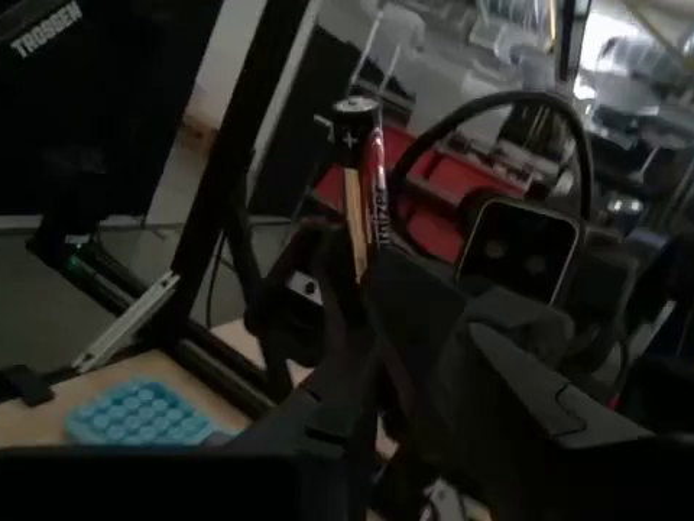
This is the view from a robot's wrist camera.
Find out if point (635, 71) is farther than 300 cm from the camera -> yes
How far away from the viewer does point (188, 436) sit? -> around 48.2 cm
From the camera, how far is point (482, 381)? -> around 8.3 cm
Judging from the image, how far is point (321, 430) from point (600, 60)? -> around 476.1 cm
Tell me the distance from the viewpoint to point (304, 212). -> around 311.8 cm
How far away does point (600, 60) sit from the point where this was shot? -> around 392.0 cm
